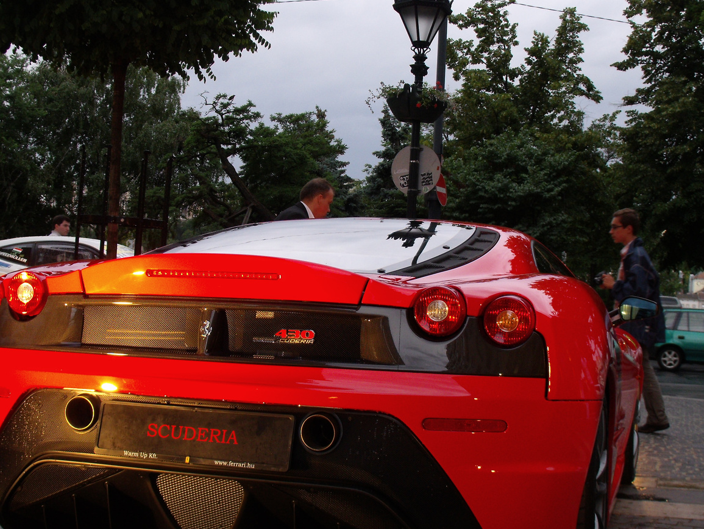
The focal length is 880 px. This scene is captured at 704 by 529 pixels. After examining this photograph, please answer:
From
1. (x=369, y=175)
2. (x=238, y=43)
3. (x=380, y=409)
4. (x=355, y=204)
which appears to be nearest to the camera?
(x=380, y=409)

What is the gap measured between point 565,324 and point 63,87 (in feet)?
138

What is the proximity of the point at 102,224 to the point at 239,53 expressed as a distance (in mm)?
2784

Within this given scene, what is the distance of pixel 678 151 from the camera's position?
97.8 feet

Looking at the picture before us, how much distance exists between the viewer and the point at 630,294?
23.0 ft

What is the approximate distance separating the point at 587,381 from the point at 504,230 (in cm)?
110

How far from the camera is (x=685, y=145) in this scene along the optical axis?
29.9 meters

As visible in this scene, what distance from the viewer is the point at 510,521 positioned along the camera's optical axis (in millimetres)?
2274

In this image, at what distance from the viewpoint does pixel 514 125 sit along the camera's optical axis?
3587 centimetres

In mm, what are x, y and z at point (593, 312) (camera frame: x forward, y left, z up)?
(2829, -777, -153)

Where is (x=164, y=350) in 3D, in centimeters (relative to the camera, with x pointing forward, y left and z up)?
(245, 52, -24)

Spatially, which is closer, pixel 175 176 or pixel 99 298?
pixel 99 298

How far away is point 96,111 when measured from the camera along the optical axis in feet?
138

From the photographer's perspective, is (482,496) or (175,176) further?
(175,176)

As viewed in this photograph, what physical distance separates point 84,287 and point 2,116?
45.3m

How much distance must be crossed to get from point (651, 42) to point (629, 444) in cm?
3076

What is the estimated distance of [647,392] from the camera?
23.7 ft

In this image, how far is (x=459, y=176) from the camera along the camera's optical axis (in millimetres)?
24685

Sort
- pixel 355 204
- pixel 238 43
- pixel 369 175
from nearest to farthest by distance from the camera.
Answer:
pixel 238 43
pixel 369 175
pixel 355 204

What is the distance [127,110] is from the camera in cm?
4084

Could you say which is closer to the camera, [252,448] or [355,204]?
[252,448]

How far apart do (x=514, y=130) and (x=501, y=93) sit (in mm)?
2608

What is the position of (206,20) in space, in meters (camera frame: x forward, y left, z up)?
(7.79, 1.28, 2.15)
